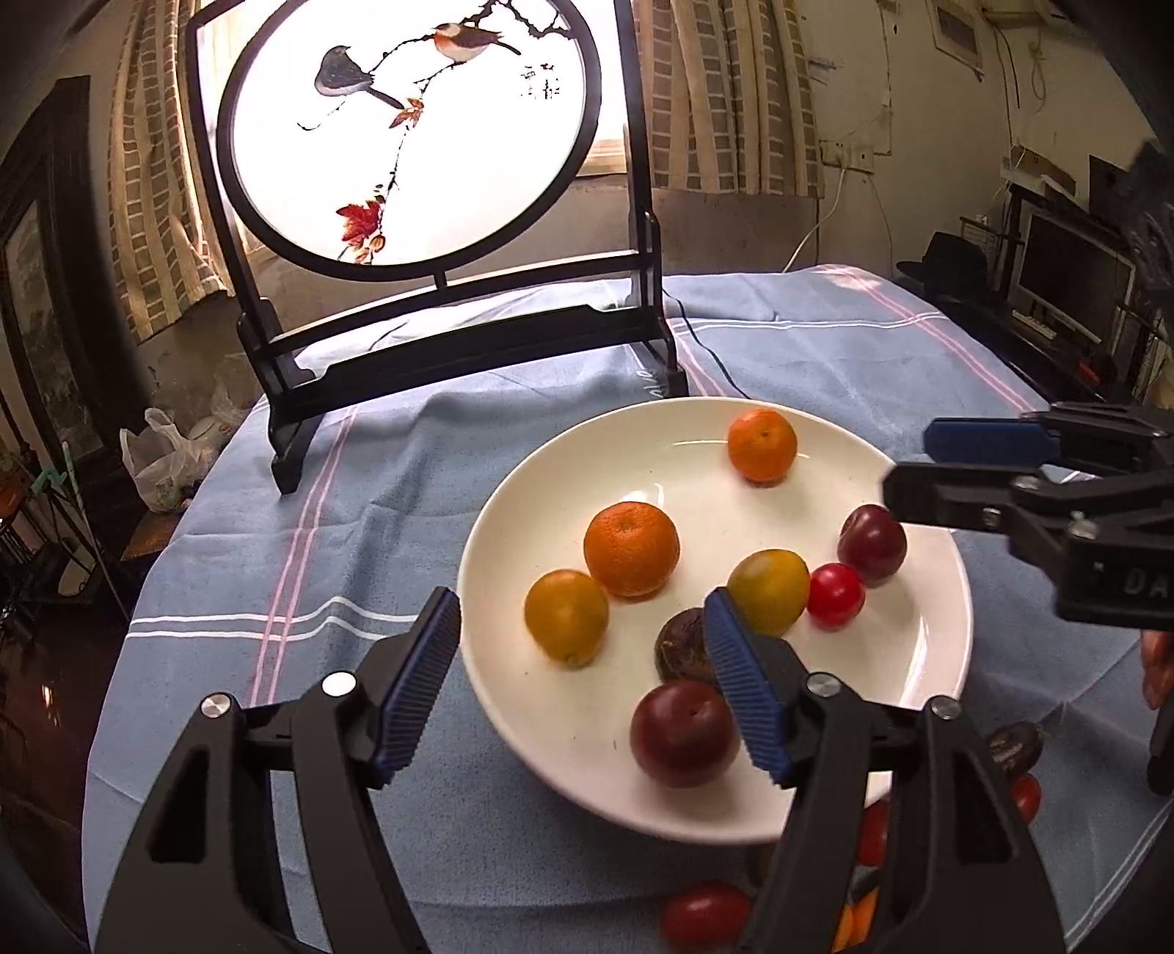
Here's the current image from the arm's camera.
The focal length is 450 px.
**One statement says the cherry tomato @ column 837, row 588 is right of the image centre; another says it is left. Which should be rejected, the first or the second?
A. the second
B. the first**
A.

**Along the image's horizontal, which way should someone push the cherry tomato @ column 837, row 588 to move it toward the yellow fruit @ column 564, row 604, right or left?
A. right
B. left**
B.

